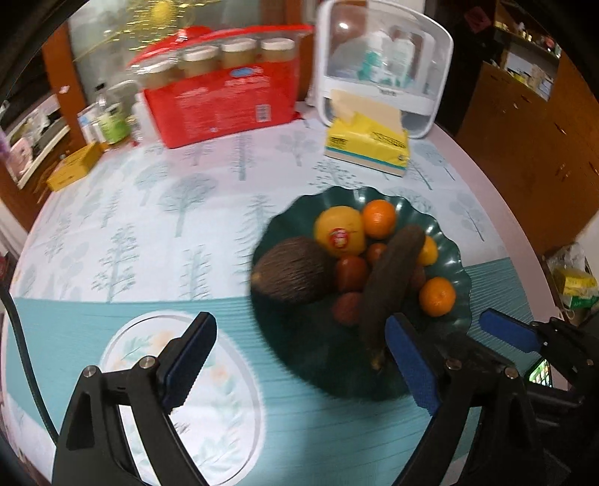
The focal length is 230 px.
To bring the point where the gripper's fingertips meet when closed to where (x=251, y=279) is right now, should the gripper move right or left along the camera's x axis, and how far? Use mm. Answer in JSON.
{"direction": "left", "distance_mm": 42}

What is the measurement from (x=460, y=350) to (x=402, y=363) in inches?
2.09

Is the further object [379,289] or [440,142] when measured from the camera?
[440,142]

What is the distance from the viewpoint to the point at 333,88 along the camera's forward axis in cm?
31.7

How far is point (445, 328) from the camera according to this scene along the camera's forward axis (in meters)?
0.189

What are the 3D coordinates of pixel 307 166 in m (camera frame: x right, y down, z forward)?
(0.014, -0.134, 0.337)

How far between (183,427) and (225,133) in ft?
1.525

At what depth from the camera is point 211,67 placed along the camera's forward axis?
0.871 ft

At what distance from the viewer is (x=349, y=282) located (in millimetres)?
202

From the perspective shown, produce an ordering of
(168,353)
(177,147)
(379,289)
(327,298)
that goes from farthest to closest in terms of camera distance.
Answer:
(177,147) → (327,298) → (379,289) → (168,353)

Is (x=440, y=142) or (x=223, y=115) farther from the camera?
(x=440, y=142)

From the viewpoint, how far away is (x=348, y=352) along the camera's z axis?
0.191 metres

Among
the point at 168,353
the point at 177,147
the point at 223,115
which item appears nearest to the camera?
the point at 168,353

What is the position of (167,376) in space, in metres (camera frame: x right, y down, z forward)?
(-0.046, 0.043, 0.063)

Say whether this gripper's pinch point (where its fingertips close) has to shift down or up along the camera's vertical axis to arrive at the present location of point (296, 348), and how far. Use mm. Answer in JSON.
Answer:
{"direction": "down", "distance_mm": 46}

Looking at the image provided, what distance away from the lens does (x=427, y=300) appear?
0.193 m

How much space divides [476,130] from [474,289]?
1917 millimetres

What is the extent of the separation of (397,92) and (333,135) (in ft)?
0.533

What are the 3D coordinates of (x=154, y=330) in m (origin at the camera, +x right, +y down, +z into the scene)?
(-0.152, 0.082, 0.199)

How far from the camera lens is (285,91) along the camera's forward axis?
0.349 m

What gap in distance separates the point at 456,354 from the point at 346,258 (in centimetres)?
13.0

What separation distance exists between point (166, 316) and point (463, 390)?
25.1 cm

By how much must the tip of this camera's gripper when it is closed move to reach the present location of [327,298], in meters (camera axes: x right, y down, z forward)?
(0.028, 0.009, 0.088)

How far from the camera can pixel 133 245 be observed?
256mm

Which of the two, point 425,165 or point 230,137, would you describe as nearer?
point 425,165

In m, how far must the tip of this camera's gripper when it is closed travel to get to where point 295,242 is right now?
0.073

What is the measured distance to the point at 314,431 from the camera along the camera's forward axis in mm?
156
